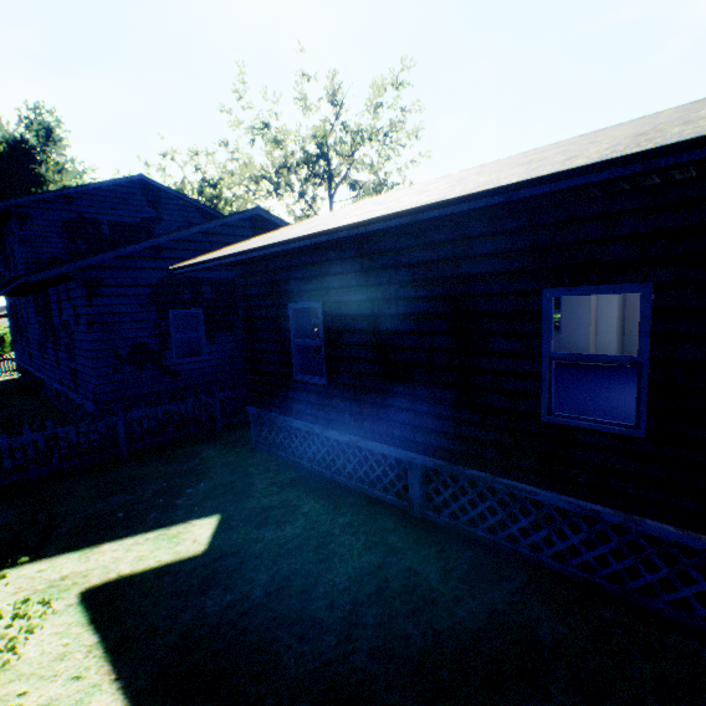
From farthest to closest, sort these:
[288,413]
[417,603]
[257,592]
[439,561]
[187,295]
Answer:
[187,295]
[288,413]
[439,561]
[257,592]
[417,603]

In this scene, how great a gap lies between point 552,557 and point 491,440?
162 centimetres

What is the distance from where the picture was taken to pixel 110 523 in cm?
678

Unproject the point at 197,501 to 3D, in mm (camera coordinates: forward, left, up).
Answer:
(7403, 2916, -2778)

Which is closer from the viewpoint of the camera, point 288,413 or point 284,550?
point 284,550

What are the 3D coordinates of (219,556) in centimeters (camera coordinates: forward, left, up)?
(573, 194, -294)

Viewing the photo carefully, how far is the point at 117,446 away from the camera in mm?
10692

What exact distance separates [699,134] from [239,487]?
8.06 meters

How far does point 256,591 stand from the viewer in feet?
16.4

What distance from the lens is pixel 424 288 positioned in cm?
582

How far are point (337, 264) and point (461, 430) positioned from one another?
11.5 ft

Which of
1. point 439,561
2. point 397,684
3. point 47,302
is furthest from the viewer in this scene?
point 47,302

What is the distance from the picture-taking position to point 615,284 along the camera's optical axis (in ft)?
13.6

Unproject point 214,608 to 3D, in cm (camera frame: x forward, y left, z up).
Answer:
(473, 166, -306)

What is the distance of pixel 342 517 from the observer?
6583 mm

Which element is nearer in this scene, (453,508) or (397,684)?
(397,684)

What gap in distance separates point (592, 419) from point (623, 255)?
1.80 m

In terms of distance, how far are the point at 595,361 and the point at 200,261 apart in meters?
6.91

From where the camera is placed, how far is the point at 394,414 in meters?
6.54

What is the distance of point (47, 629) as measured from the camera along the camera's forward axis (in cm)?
455

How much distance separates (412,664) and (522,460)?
262 cm

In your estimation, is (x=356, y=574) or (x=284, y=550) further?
(x=284, y=550)

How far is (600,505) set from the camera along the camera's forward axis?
4524 mm
